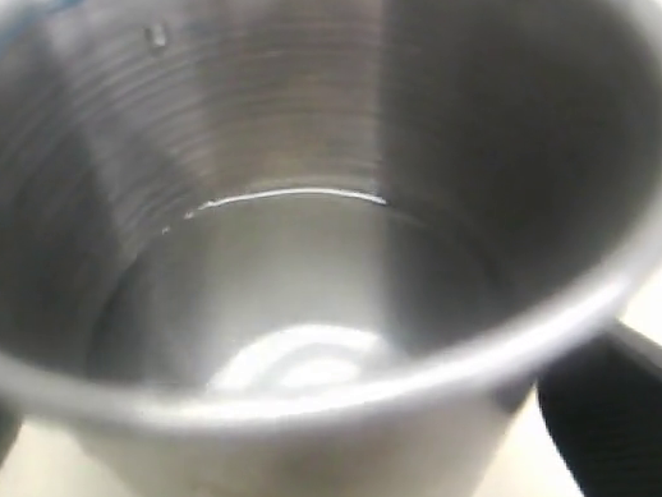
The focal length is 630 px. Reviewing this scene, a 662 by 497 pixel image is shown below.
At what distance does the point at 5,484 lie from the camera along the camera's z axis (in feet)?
0.555

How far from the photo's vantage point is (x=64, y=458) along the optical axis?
17.3 cm

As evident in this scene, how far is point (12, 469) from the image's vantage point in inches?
6.77

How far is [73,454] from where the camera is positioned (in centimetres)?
17.4

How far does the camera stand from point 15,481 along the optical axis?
0.170 meters

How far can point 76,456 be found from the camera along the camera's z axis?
17.3cm
